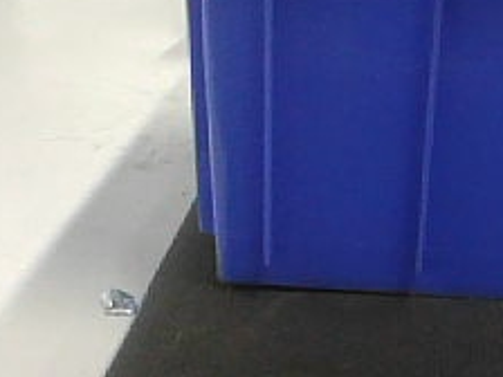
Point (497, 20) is 125mm above the work surface.
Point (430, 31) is 120mm above the work surface.
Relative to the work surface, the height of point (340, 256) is 19mm.
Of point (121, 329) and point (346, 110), point (346, 110) is higher.
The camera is 221mm above the work surface.
